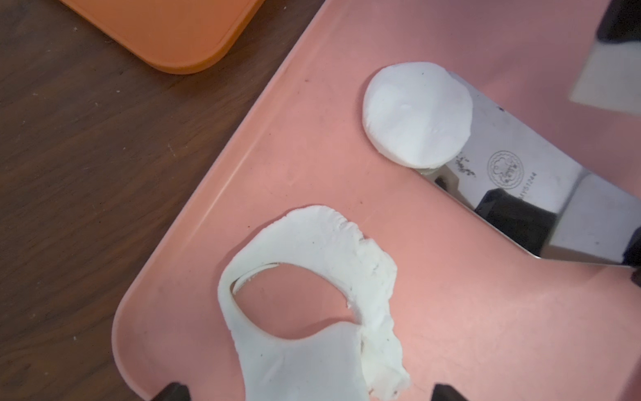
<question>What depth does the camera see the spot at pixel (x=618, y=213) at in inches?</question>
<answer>6.6 inches</answer>
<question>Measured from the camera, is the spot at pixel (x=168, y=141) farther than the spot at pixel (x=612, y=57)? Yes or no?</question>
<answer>Yes</answer>
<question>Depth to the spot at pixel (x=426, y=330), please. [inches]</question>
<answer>6.3 inches</answer>
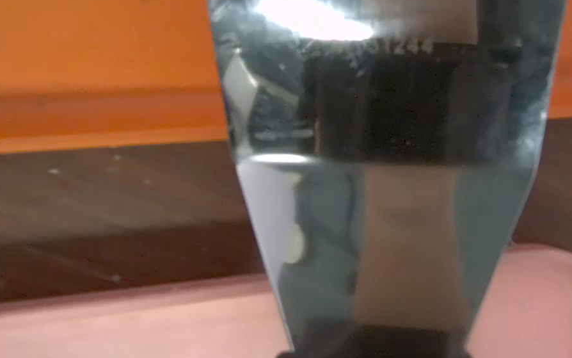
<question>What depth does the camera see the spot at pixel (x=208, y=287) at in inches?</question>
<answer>5.1 inches</answer>
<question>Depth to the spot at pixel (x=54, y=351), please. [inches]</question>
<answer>5.1 inches</answer>
